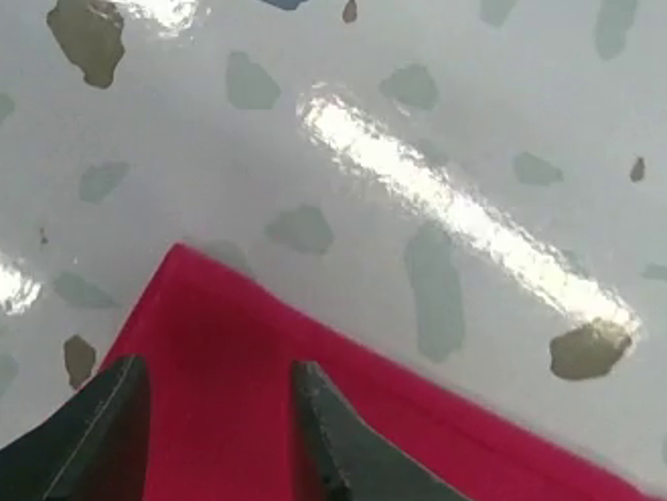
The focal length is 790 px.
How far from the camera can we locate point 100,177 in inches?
6.50

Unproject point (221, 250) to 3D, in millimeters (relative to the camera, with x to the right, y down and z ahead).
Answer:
(-25, 0, 171)

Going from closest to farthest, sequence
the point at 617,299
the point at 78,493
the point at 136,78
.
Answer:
the point at 78,493 → the point at 136,78 → the point at 617,299

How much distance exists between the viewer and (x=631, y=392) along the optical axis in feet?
0.62

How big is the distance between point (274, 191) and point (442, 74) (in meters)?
0.04

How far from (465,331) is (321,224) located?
0.135 ft

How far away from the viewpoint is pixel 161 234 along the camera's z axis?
0.554 feet

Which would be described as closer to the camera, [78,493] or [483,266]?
[78,493]

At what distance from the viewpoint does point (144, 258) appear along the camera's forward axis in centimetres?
17.0

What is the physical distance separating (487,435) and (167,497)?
76 millimetres

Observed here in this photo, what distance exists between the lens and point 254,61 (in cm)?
16.4

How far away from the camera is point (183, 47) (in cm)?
16.2

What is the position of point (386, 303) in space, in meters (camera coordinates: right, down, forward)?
(0.011, 0.012, 0.178)

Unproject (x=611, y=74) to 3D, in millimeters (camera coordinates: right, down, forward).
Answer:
(59, -38, 174)

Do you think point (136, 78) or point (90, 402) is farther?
point (136, 78)

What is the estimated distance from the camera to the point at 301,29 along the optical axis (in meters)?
0.16

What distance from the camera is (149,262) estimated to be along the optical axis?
17.0 cm

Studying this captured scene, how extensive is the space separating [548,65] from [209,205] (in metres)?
0.08

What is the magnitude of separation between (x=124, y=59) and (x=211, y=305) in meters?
0.06

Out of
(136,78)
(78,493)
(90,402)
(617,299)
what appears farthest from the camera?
(617,299)

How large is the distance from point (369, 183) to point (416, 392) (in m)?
0.05

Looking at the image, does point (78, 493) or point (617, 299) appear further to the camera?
point (617, 299)

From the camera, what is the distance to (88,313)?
0.559ft
